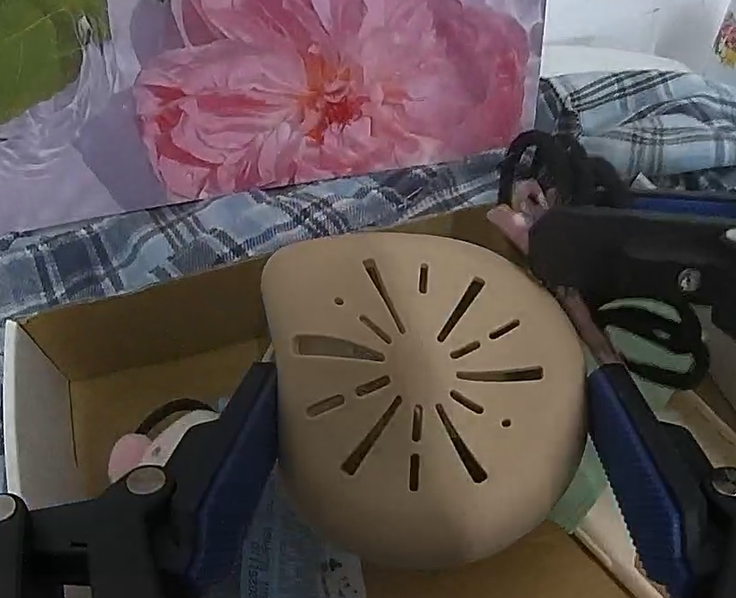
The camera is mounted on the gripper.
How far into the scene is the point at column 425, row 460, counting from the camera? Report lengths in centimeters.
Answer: 10.3 cm
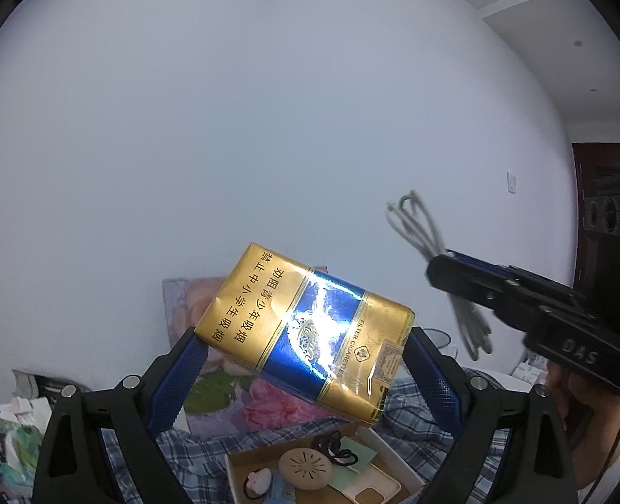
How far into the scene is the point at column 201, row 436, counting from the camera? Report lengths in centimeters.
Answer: 34.1 cm
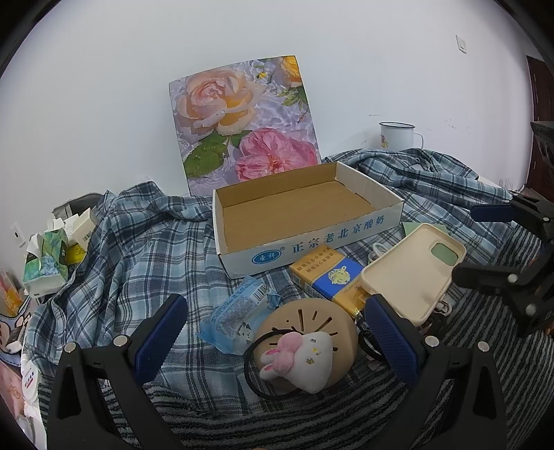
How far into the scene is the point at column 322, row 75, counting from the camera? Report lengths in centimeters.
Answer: 44.8 cm
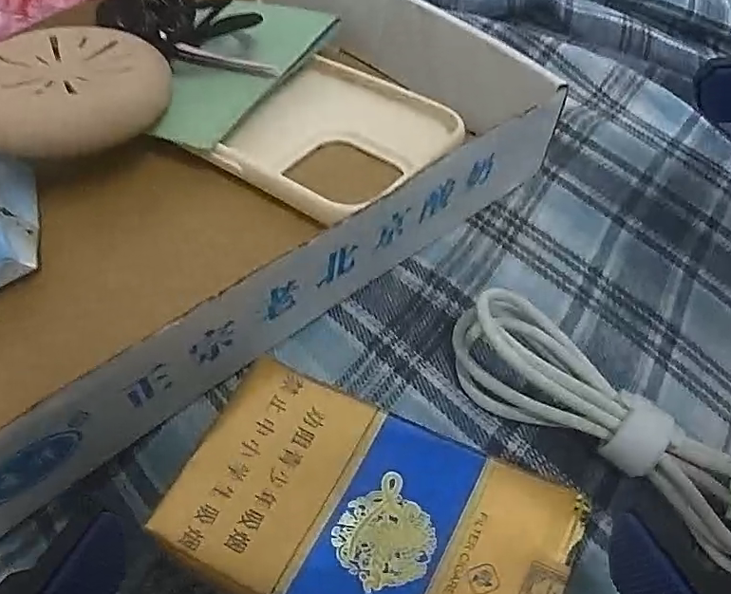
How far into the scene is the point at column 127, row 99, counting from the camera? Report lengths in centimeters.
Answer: 17.2 cm
